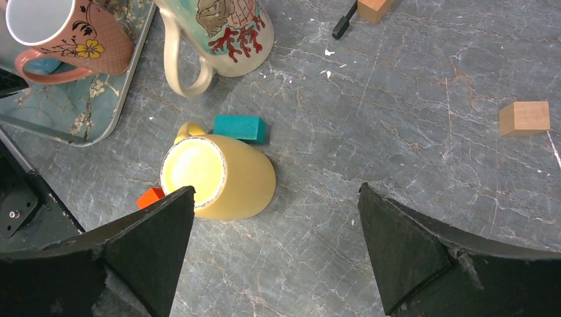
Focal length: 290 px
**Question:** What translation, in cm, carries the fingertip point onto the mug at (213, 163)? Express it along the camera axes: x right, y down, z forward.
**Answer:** (-4.8, -1.4, 6.4)

